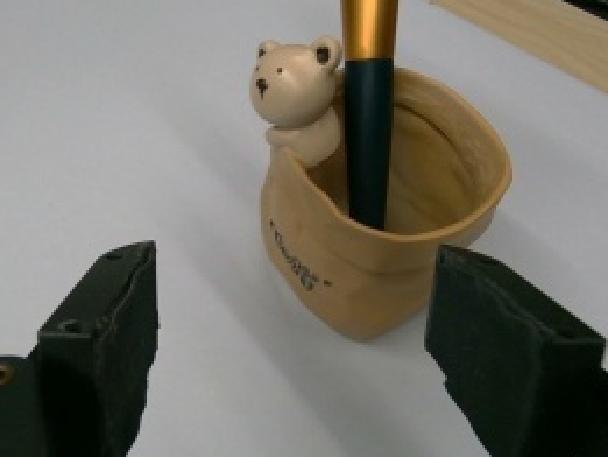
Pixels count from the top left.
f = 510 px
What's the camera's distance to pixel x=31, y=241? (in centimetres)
23.3 centimetres.

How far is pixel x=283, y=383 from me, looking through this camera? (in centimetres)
20.0 centimetres.

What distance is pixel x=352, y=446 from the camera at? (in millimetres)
189 millimetres.

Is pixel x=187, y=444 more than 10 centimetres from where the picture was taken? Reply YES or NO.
YES.

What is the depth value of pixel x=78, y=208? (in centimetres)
24.4 centimetres.

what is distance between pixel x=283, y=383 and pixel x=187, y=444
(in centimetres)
4.3 centimetres.

